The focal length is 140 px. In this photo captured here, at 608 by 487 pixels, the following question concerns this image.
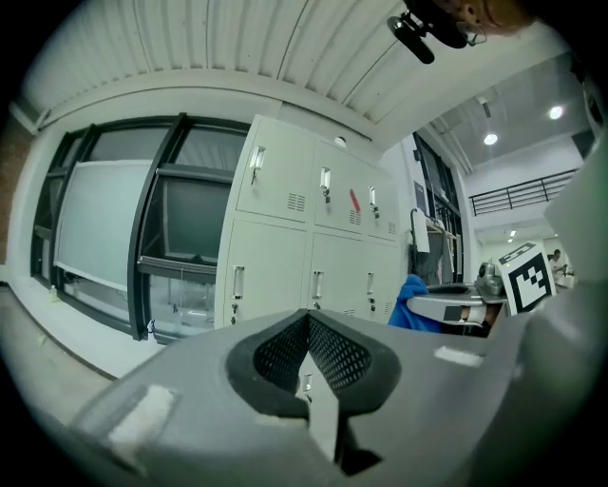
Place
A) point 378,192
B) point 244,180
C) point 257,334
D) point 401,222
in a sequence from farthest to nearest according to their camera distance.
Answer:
1. point 401,222
2. point 378,192
3. point 244,180
4. point 257,334

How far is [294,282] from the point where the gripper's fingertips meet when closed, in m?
0.395

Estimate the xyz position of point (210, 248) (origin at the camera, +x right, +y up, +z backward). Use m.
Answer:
(-0.787, -0.067, -1.056)

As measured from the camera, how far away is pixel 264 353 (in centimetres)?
6.1

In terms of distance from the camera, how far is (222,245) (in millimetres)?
409

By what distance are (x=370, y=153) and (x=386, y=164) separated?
271mm

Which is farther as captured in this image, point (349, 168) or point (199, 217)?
point (199, 217)

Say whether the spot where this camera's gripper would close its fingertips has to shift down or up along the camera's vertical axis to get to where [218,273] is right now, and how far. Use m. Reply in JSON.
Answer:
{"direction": "down", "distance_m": 0.048}

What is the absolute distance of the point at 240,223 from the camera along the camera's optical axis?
0.438m

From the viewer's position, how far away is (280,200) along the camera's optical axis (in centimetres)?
49.8

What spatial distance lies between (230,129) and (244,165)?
1349mm

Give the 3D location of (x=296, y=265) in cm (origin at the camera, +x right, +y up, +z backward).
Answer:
(-3.1, -8.9, -50.1)

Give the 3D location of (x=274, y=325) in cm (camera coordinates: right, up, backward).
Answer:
(-2.0, -5.4, -8.2)

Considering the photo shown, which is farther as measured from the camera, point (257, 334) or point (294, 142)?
point (294, 142)

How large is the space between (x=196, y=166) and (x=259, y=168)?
1.071m

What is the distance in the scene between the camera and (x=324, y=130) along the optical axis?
124.1 centimetres

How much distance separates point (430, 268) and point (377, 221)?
3.578 feet

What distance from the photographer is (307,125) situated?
117.6cm

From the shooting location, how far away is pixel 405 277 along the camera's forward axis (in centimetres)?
144.1

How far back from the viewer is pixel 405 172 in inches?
67.54

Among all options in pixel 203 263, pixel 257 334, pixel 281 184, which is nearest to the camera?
pixel 257 334

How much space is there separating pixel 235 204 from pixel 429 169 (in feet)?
14.912

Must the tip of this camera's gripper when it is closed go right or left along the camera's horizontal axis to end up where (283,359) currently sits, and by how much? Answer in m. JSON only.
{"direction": "left", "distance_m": 0.022}

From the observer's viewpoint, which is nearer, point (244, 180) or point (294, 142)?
point (244, 180)

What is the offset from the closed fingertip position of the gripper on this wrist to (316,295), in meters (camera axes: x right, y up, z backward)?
(0.034, -0.153, -0.409)

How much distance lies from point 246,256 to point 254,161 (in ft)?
1.124

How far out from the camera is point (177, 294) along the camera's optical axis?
3.056 feet
